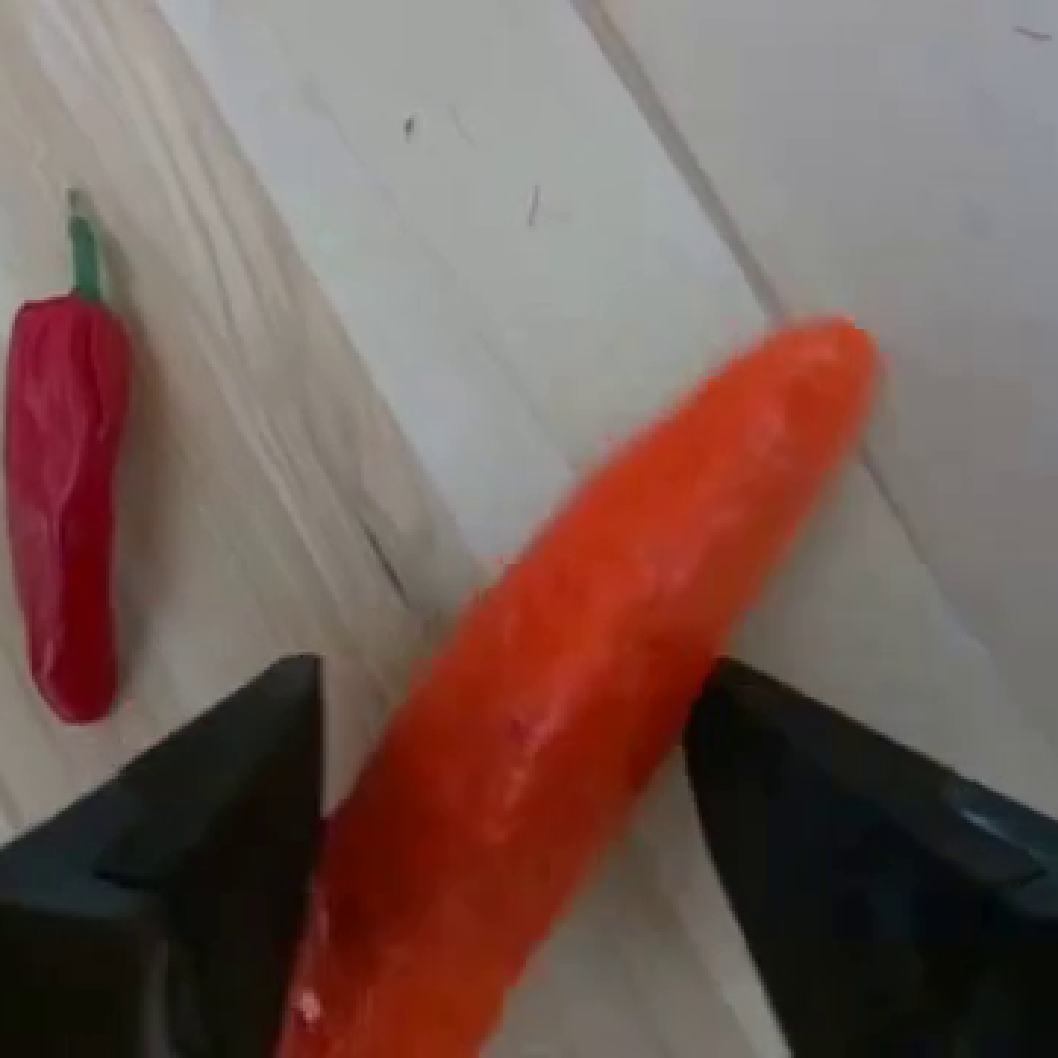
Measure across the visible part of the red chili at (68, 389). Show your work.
Physical span ≈ 6.9 cm
Edge pixels: (55, 712), (76, 192)
Span in pixels = √((76 - 55)² + (712 - 192)²) = 520 px
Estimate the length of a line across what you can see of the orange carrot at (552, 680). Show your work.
Physical span ≈ 2.4 cm
Edge pixels: (459, 621), (665, 752)
Span in pixels = √((665 - 459)² + (752 - 621)²) = 244 px
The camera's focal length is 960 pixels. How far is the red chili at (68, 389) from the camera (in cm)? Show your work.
Distance = focal length · physical span / span in pixels = 960 · 6.9 / 520 = 12.7 cm
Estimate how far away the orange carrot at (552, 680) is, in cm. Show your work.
Distance = focal length · physical span / span in pixels = 960 · 2.4 / 244 = 9.4 cm
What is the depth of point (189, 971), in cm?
6.3
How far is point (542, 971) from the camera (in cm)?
11.1
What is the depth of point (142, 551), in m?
0.124
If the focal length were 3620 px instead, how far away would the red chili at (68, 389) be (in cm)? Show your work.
Distance = focal length · physical span / span in pixels = 3620 · 6.9 / 520 = 48.0 cm
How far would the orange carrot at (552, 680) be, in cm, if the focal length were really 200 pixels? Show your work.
Distance = focal length · physical span / span in pixels = 200 · 2.4 / 244 = 2.0 cm
